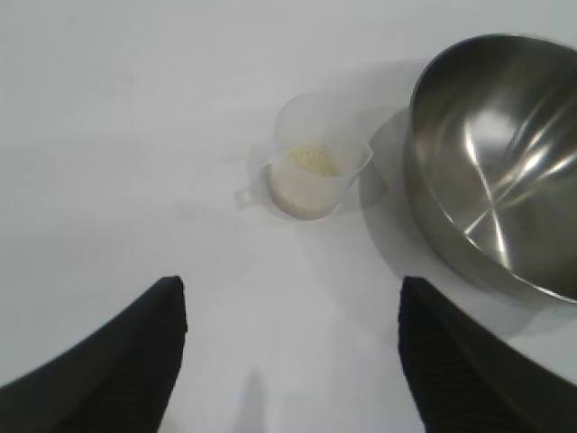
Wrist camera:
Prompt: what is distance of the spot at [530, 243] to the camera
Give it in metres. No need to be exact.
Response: Somewhere near 0.39 metres.

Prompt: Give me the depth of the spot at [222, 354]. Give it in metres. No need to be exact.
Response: Somewhere near 0.32 metres.

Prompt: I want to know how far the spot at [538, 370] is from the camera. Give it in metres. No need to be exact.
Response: Around 0.08 metres.

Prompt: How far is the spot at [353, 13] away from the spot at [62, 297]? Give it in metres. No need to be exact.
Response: Roughly 0.38 metres.

